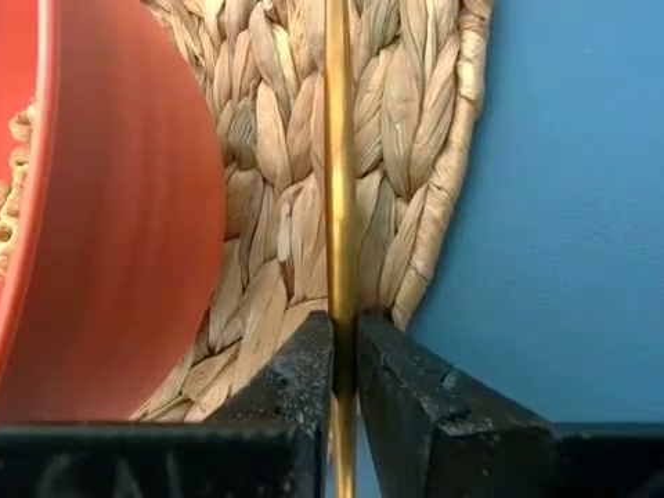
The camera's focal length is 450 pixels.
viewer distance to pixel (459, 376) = 0.071 meters.
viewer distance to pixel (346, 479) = 0.093 meters.
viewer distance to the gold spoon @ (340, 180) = 0.089 meters.
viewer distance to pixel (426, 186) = 0.094 meters.
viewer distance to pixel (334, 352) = 0.091 meters.
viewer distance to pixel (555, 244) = 0.084 meters.
